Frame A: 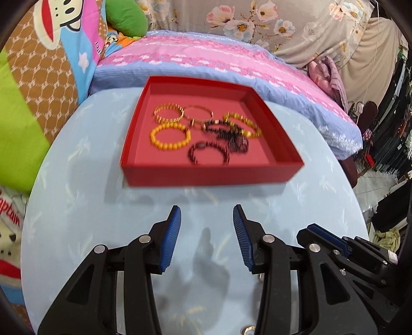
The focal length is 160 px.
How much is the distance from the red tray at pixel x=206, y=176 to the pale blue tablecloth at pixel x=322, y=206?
Around 22.2cm, point to point.
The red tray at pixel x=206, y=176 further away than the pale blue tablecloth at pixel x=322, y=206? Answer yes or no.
no
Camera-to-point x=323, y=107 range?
I'd say 50.9cm.
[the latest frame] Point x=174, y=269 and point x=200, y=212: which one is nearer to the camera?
The closer one is point x=174, y=269.
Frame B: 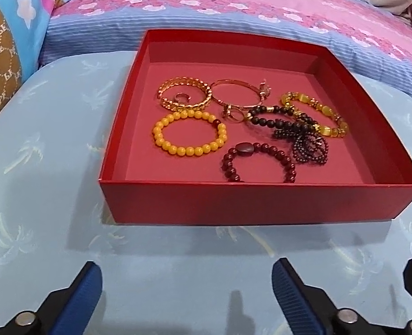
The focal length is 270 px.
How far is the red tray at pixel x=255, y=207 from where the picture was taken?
Maybe 16.8cm.
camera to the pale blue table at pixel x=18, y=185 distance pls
19.3cm or so.
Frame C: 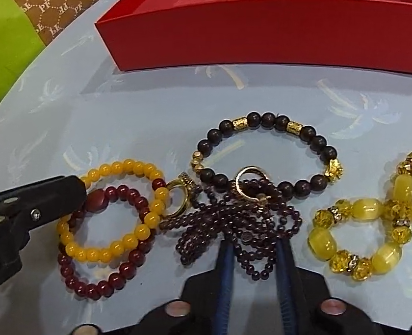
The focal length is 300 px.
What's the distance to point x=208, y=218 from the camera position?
Close to 13.7cm.
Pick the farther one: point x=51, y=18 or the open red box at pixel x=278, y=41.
Point x=51, y=18, I'd say.
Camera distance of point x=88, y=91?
Somewhere near 23.9cm.
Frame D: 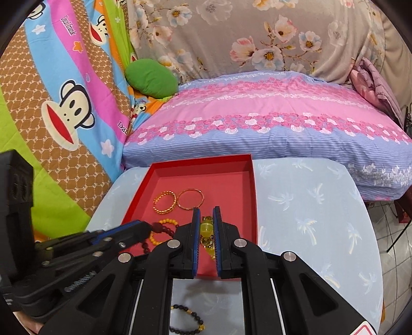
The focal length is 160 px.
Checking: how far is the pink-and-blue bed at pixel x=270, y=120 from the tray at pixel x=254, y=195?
Estimated: 28.6cm.
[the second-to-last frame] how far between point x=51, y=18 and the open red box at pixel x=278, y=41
Looks like 34.7cm.
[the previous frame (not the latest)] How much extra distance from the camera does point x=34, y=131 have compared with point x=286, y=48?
Depth difference is 5.8cm.
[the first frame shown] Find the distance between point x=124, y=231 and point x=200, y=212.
Close to 9.4cm.
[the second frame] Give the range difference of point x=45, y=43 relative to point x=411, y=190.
It's 21.3cm farther away.
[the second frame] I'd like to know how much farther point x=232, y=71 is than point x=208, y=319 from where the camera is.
Approximately 18.4cm.
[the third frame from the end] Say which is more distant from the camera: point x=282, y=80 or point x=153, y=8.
Point x=153, y=8 is the farther one.
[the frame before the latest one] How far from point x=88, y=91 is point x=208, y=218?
My estimate is 16.8cm.
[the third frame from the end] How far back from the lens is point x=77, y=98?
That's 27.7cm.
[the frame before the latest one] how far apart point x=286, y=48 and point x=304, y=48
About 1.2cm apart.
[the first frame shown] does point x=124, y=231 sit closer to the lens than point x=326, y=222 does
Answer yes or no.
yes
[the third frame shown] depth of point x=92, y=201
Maybe 16.5cm.
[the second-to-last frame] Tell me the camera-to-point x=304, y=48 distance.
It's roughly 17.1cm from the lens.
